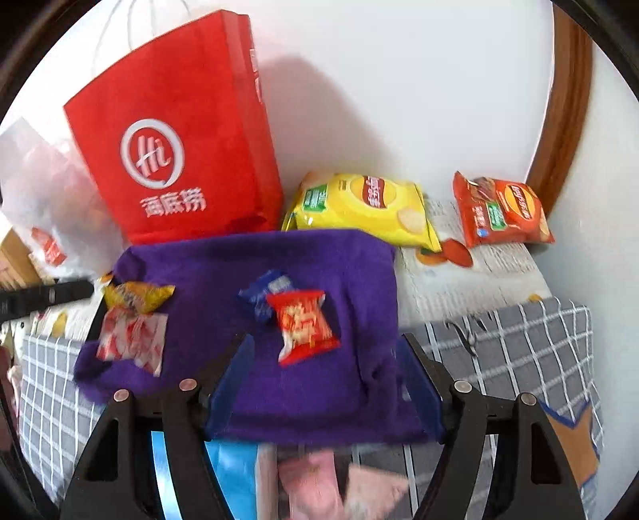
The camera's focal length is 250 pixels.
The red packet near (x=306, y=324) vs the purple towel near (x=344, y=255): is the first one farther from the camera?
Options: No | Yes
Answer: No
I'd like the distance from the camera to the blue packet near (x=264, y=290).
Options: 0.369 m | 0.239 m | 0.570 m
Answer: 0.239 m
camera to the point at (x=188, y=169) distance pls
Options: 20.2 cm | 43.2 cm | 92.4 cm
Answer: 20.2 cm
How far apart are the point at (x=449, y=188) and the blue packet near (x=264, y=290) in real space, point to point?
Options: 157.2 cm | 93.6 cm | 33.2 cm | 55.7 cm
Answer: 33.2 cm
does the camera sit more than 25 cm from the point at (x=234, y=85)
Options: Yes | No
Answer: No
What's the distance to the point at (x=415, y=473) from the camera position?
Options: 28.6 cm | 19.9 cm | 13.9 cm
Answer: 13.9 cm
